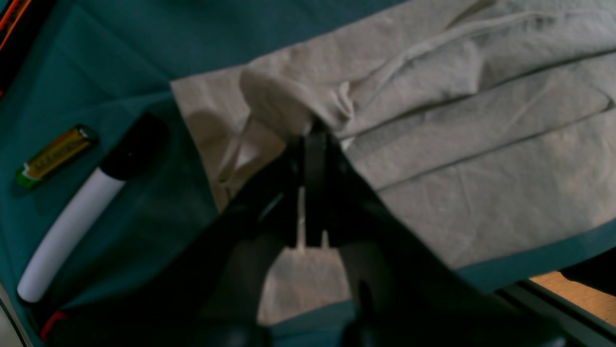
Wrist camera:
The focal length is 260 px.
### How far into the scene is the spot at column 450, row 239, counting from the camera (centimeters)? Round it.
18cm

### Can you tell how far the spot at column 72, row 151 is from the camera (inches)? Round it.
6in

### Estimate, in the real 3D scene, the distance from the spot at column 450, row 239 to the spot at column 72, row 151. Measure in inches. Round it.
10in

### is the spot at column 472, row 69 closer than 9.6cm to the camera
no

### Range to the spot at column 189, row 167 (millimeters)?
166mm

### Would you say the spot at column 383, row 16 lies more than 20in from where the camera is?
no

